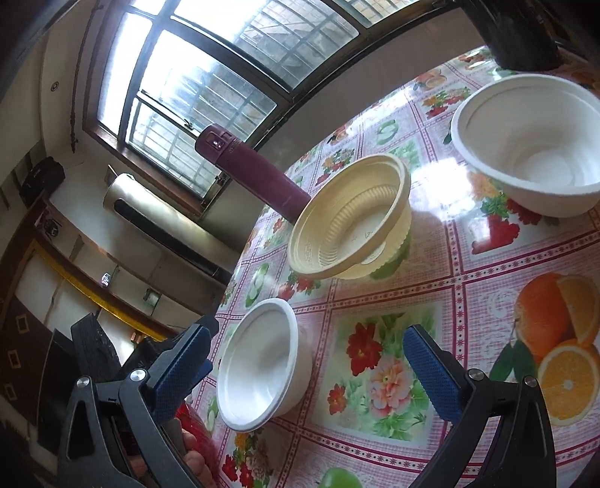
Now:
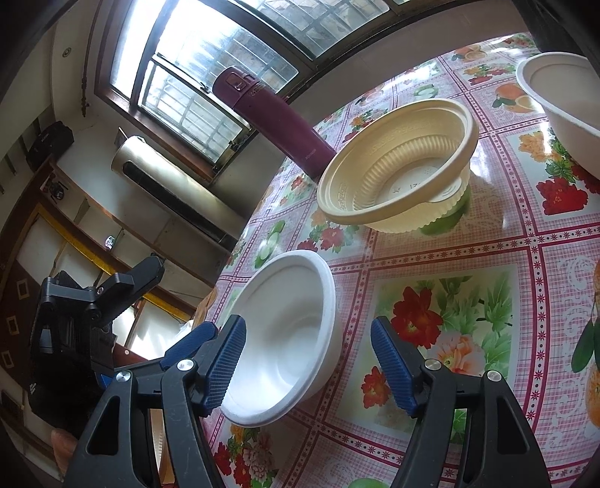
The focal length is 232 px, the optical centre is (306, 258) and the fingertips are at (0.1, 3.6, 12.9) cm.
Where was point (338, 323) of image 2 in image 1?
[305, 352]
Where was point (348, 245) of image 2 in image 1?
[317, 288]
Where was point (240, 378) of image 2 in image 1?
[237, 398]
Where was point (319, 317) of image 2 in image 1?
[288, 350]
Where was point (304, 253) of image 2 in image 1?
[277, 301]
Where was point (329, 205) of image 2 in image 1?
[297, 262]
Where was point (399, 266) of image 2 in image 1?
[353, 306]
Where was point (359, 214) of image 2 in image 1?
[318, 272]
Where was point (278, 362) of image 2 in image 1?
[267, 385]
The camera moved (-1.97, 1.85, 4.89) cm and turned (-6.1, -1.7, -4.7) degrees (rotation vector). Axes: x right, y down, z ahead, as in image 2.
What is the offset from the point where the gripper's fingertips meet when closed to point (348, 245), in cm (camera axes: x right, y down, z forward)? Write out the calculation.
Match in image 1: (317, 288)
Lens distortion: small
Corrected for the turn = (317, 288) rotated by (6.1, 1.7, 4.7) degrees = (322, 264)
Parallax in x = 322 - 348 = -26 px
Pixels from centre = 322 - 306 = 16 px
Depth = (focal length * move right - pixels from centre * move ahead) / parallax = (232 * (-1.97) - 16 * 4.89) / (-26) = (-457.04 - 78.24) / (-26) = -535.28 / (-26) = 20.6 cm
Right of the camera = (x - centre x) * depth / focal length = (348 - 306) * 20.6 / 232 = 3.7 cm
Down from the camera = (y - centre y) * depth / focal length = (245 - 258) * 20.6 / 232 = -1.2 cm
From the fingertips = (right, down, depth) - fingertips = (3.7, -1.2, 20.6) - (0.1, 3.6, 12.9) = (3.6, -4.8, 7.7) cm
Between the fingers? no
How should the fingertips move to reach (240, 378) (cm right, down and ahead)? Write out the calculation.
Match in image 1: (237, 398)
Lens distortion: too large to triangulate
Depth by eye ≈ 16.5 cm
Right of the camera ≈ -5.4 cm
Down from the camera ≈ 9.8 cm
From the fingertips = (right, down, depth) - fingertips = (-5.4, 9.8, 16.5) - (0.1, 3.6, 12.9) = (-5.5, 6.2, 3.6) cm
Between the fingers? no
